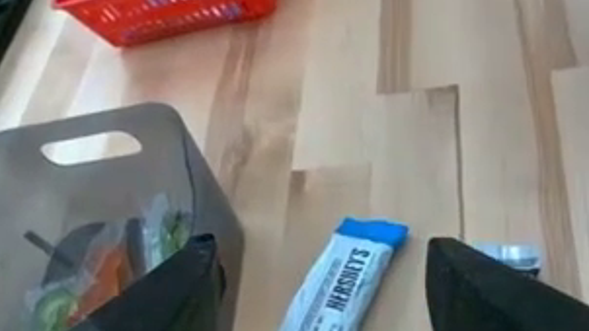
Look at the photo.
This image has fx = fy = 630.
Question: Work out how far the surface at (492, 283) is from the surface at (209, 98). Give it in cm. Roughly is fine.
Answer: 32 cm

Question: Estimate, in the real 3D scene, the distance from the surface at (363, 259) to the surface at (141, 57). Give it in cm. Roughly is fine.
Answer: 24 cm

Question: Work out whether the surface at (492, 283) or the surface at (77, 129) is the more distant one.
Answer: The surface at (77, 129)

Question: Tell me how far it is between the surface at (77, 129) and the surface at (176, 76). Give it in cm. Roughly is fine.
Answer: 13 cm

